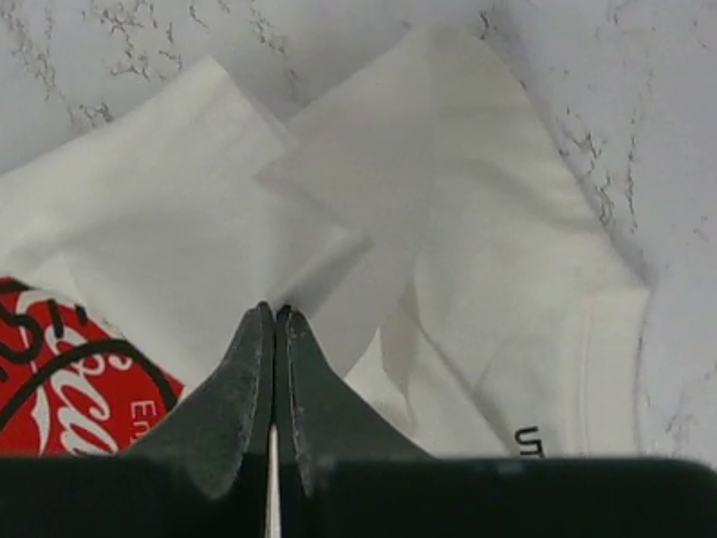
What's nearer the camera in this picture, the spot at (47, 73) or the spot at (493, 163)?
The spot at (493, 163).

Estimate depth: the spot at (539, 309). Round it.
Approximately 12in.

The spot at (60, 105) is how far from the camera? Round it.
Approximately 14in.

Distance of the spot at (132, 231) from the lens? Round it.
Approximately 13in.

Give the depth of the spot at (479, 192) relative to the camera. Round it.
Approximately 12in.

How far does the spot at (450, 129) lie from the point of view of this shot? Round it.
Approximately 12in.

